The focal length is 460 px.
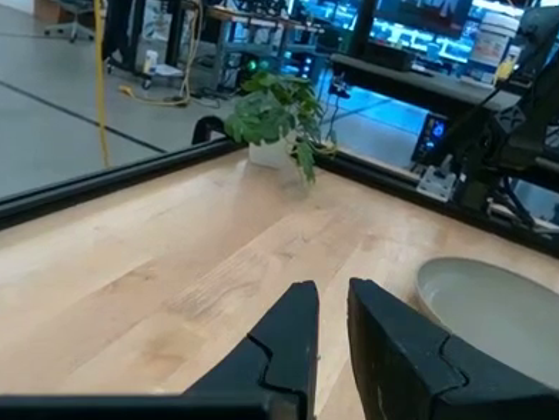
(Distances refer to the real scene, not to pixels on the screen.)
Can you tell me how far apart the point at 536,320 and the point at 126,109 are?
320.9 cm

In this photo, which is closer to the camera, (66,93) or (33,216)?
(33,216)

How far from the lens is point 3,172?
6.706 ft

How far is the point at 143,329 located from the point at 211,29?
3702 mm

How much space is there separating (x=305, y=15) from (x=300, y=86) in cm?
339.1

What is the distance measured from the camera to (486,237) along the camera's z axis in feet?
2.166

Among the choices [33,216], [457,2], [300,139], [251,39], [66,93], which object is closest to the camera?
[33,216]

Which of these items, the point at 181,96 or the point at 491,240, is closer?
the point at 491,240

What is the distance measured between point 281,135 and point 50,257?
1.174 feet

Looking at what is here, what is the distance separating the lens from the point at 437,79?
1.215m

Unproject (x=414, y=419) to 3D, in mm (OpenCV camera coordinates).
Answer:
(20, 30, 66)

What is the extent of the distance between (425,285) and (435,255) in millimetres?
125

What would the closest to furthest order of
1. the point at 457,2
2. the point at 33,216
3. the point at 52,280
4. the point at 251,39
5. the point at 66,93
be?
the point at 52,280
the point at 33,216
the point at 457,2
the point at 66,93
the point at 251,39

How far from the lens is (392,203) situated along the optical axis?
27.34 inches

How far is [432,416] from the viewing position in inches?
2.37

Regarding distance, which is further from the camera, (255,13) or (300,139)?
(255,13)

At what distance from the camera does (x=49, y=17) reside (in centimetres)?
458.8

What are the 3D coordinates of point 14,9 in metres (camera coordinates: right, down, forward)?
(-2.777, -2.105, 4.839)

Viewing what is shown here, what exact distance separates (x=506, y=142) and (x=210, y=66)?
3419 millimetres

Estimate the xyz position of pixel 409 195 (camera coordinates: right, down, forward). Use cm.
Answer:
(20.3, -2.3, 71.4)

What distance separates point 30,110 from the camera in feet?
9.140

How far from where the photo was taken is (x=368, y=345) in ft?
0.285

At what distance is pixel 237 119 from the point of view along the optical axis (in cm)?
62.3
